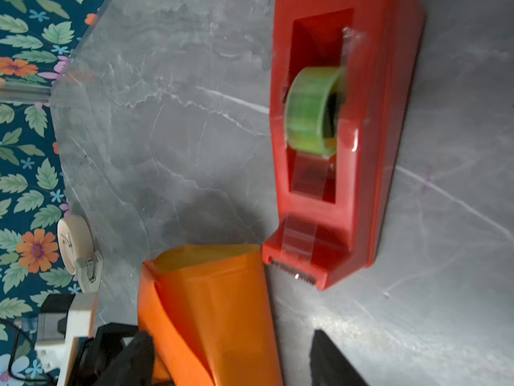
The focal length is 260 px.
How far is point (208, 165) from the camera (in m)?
0.295
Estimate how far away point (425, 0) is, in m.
0.149
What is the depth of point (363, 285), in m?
0.195
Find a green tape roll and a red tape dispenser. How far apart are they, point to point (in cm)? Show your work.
Green tape roll: pixel (317, 91), depth ~ 12.4 cm
Red tape dispenser: pixel (348, 21), depth ~ 12.4 cm
Offset in the image plane ~ 3.4 cm
Depth offset = 12.4 - 12.4 = 0.0 cm
Distance = sqrt(offset in the image plane**2 + depth offset**2) = sqrt(3.4**2 + 0.0**2) = 3.4 cm
